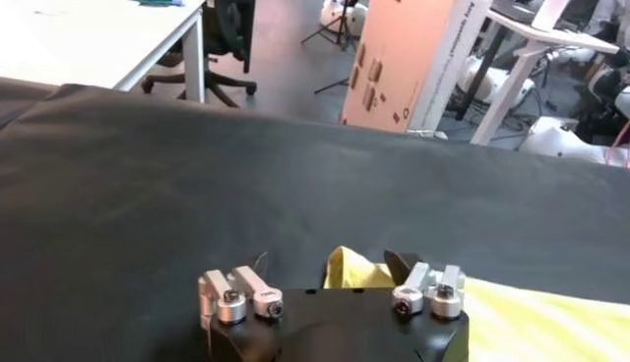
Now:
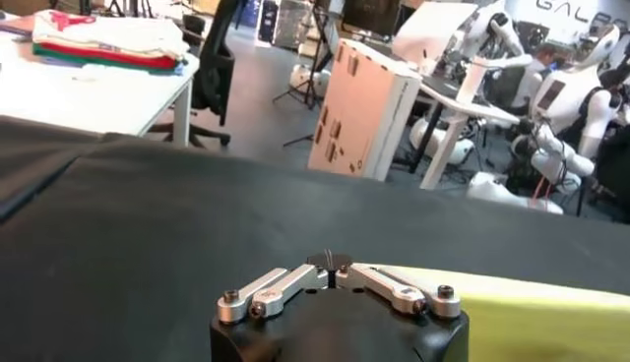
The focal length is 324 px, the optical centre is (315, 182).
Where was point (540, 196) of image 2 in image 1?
[622, 143]
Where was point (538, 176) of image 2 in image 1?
[622, 120]
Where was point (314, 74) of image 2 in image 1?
[347, 9]
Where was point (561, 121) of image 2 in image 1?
out of view
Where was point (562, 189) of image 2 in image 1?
out of view
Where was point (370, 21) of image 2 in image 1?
out of view
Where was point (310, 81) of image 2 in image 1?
[343, 17]
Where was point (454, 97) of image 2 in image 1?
[529, 23]
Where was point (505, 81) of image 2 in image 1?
[577, 3]
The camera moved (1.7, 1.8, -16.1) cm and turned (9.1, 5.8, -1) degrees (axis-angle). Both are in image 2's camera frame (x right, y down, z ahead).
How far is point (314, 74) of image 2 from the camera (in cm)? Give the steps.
Match in image 1: (347, 9)
Lens distortion: small
Without the rotation = (347, 9) rotated by (-9.1, -5.8, 1) degrees = (315, 71)
Disparity in y = 71 − 74 = -3 px, too small to triangulate
Depth by eye ≈ 364.4 cm
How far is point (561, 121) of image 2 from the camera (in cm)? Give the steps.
Match in image 1: out of view, so can't triangulate
Depth by eye ≈ 178.2 cm
